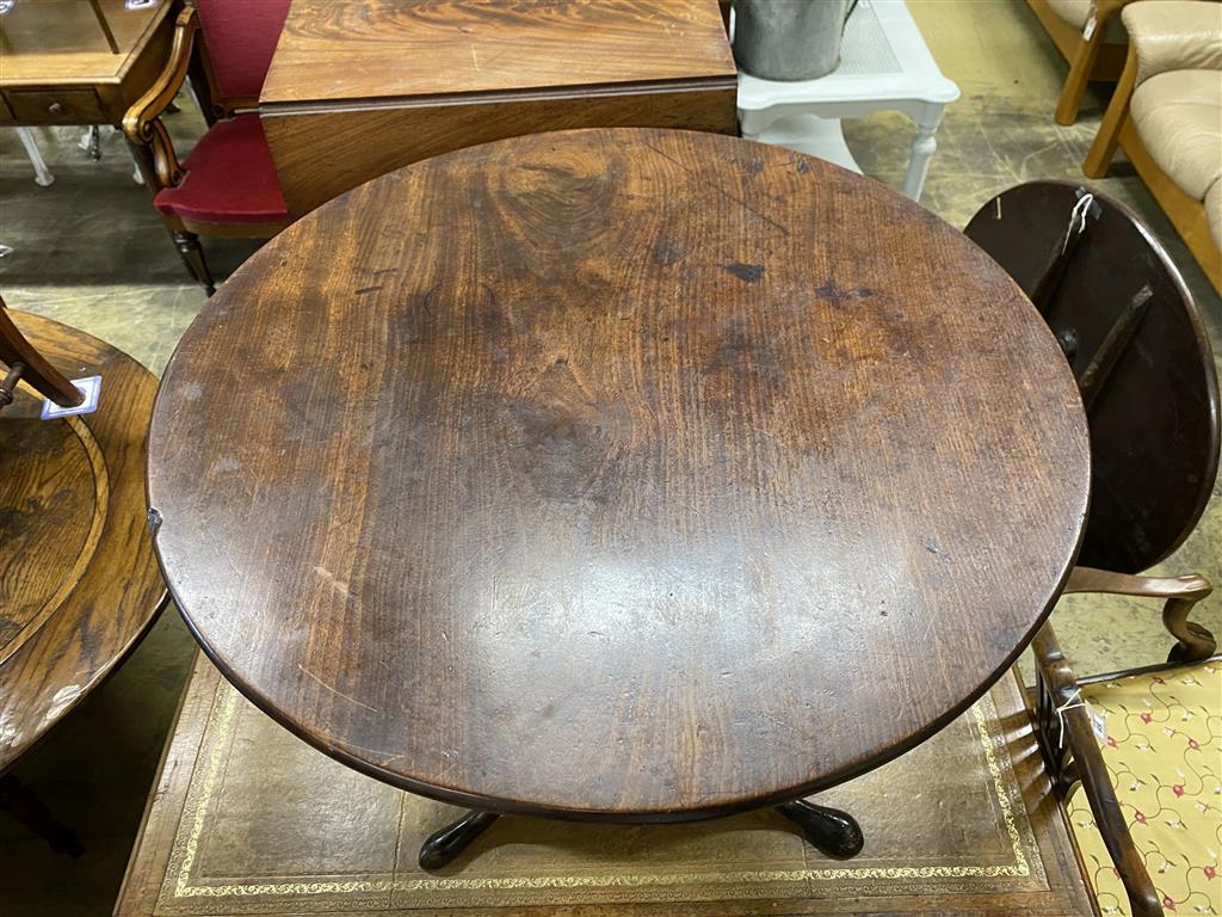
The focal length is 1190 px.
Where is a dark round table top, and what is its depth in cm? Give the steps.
Pixel: (618, 474)
Opposite edges: (149, 481), (1087, 467)
Apparent size = √((1087 − 149)² + (481 − 467)²) = 938 px
Actual size ≈ 84.6 cm
Distance = focal length × actual size / apparent size = 1190 × 84.6 / 938 = 107.3 cm
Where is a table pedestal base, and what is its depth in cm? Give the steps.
Pixel: (801, 811)
Opposite edges: (423, 844), (859, 825)
Apparent size = √((859 − 423)² + (844 − 825)²) = 436 px
Actual size ≈ 48.4 cm
Distance = focal length × actual size / apparent size = 1190 × 48.4 / 436 = 132.1 cm
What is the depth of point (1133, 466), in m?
1.232
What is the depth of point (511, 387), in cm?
114.9
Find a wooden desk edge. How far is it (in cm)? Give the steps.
Pixel: (494, 96)
Opposite edges: (259, 110), (735, 81)
Apparent size = √((735 − 259)² + (110 − 81)²) = 477 px
Actual size ≈ 64.0 cm
Distance = focal length × actual size / apparent size = 1190 × 64.0 / 477 = 159.7 cm
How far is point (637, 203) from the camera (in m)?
1.329
